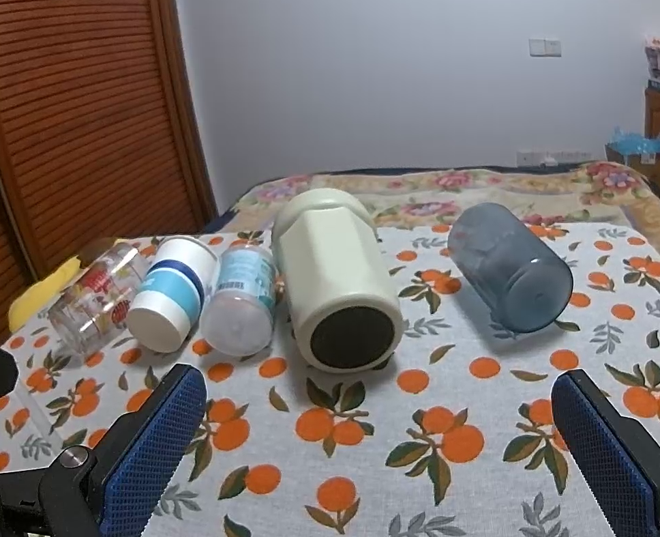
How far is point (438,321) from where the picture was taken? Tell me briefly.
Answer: Around 0.315 meters.
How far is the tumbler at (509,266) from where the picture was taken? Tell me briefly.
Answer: Around 0.268 meters.
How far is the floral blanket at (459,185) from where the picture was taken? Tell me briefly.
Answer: Around 1.310 meters.
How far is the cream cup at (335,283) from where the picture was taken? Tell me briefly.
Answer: Around 0.256 meters.
